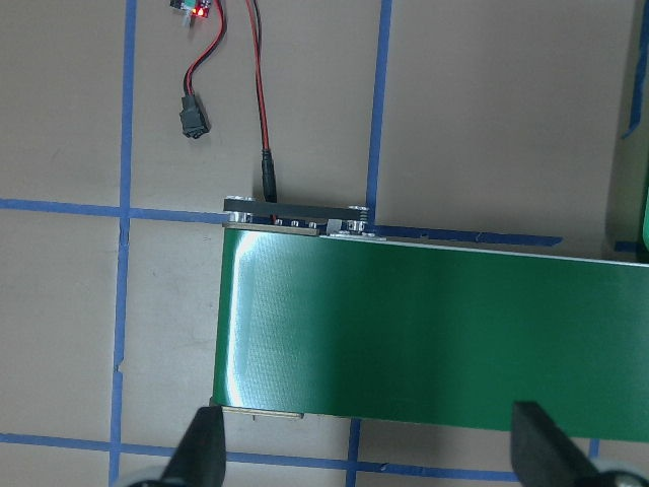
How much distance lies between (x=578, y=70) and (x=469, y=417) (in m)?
0.333

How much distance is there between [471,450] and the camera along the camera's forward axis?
477 millimetres

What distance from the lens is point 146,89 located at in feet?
1.478

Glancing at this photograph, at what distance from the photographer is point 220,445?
0.134 metres

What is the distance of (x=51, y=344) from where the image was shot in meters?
0.481

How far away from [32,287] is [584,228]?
0.550 m

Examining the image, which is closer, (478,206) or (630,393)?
(630,393)

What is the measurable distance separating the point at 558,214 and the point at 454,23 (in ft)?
0.677

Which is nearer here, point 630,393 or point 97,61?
point 630,393

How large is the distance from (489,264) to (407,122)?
160 millimetres

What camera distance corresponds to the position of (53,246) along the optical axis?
18.47 inches

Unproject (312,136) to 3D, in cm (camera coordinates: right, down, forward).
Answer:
(-1.9, -10.4, 45.4)

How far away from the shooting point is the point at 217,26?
443 mm

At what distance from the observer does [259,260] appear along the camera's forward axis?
1.247 feet

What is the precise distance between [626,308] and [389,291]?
19.5cm

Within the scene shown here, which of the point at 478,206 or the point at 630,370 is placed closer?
the point at 630,370

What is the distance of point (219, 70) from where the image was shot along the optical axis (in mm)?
448

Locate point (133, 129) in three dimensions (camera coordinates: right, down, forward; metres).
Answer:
(-0.192, -0.112, 0.455)

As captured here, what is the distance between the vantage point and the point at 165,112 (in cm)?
45.3

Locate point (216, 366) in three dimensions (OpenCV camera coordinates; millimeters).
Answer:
(-96, 100, 392)

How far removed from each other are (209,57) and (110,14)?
0.100 metres
